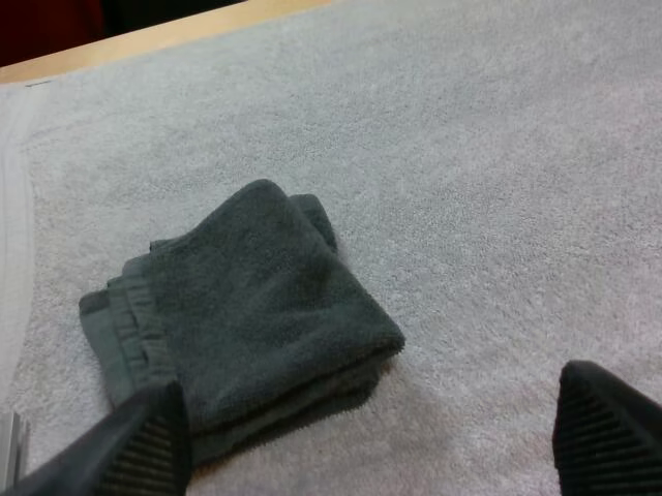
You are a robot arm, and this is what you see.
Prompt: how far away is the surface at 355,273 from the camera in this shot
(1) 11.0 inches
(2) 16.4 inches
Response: 2

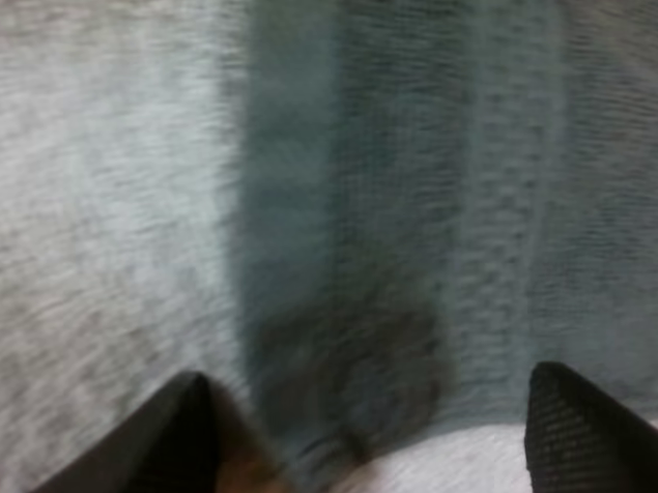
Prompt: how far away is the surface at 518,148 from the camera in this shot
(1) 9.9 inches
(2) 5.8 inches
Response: 2

